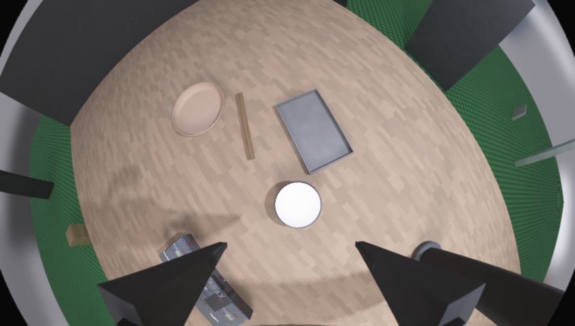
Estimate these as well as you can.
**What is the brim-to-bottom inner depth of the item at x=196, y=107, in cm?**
2

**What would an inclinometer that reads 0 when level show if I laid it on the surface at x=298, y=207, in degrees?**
0

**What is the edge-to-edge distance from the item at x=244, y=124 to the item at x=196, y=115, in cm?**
3

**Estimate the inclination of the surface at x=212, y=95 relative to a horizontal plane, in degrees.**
1

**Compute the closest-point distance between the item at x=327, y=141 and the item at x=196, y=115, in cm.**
11

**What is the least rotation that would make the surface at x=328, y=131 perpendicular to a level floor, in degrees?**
90

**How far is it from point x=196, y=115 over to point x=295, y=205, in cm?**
30

